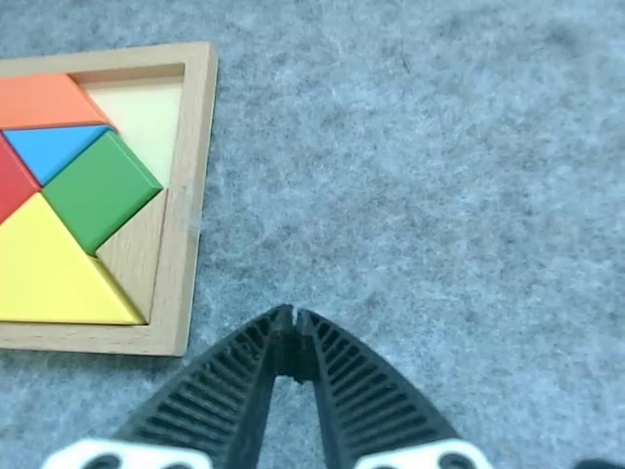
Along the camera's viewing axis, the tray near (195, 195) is 0.16 meters out.
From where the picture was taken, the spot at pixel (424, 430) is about 0.08 meters away.
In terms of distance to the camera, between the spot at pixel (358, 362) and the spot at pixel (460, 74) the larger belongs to the spot at pixel (460, 74).
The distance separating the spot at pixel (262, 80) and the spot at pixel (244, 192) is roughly 0.05 meters.
